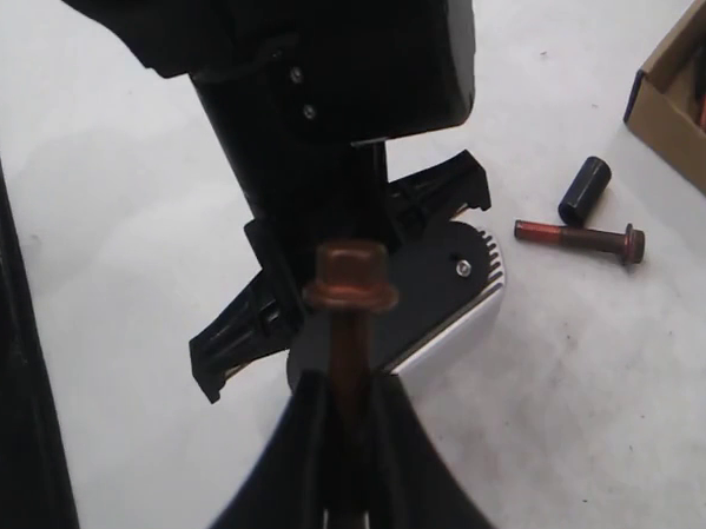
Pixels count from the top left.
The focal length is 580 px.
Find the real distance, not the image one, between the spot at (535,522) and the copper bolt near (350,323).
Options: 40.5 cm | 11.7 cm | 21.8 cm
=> 21.8 cm
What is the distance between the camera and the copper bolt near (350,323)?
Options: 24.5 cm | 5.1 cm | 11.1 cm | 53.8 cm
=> 11.1 cm
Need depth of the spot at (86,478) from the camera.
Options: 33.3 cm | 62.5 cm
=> 33.3 cm
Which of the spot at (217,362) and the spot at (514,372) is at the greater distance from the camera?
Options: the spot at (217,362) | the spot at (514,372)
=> the spot at (514,372)
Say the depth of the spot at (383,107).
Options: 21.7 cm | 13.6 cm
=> 13.6 cm
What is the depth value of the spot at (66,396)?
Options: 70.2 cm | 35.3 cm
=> 35.3 cm
